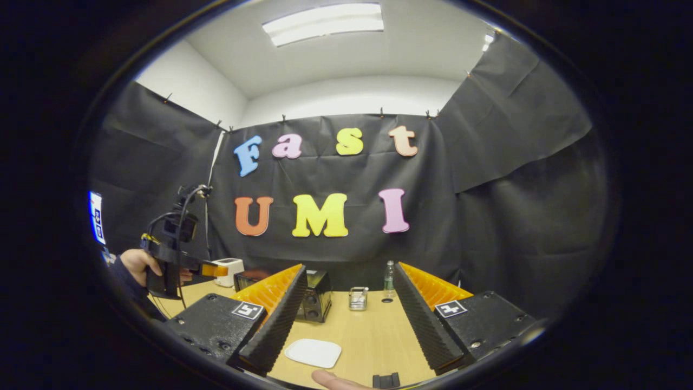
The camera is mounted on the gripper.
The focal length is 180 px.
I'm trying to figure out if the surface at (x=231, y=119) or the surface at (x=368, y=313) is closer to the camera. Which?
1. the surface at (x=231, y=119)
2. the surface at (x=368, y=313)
2. the surface at (x=368, y=313)

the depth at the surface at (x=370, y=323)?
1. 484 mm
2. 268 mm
1. 484 mm

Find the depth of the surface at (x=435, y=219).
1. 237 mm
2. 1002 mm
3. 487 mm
2. 1002 mm

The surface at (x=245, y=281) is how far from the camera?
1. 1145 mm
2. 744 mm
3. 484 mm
3. 484 mm

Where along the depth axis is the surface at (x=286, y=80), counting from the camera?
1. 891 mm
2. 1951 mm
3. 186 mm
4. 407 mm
2. 1951 mm

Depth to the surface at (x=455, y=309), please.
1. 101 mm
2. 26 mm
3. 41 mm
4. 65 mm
4. 65 mm

